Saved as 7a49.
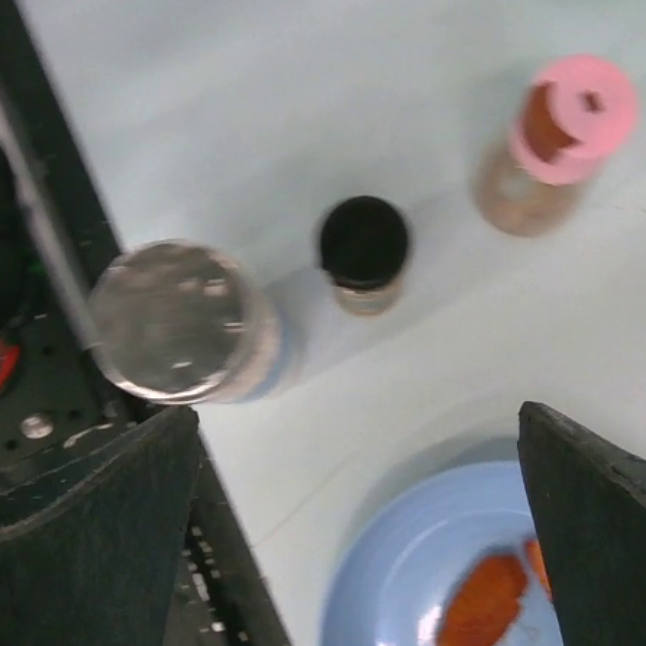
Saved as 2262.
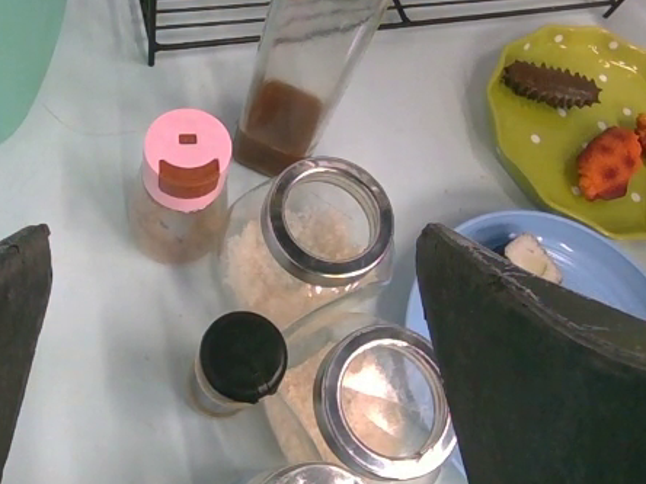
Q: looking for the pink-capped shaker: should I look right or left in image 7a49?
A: right
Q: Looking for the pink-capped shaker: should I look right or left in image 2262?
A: left
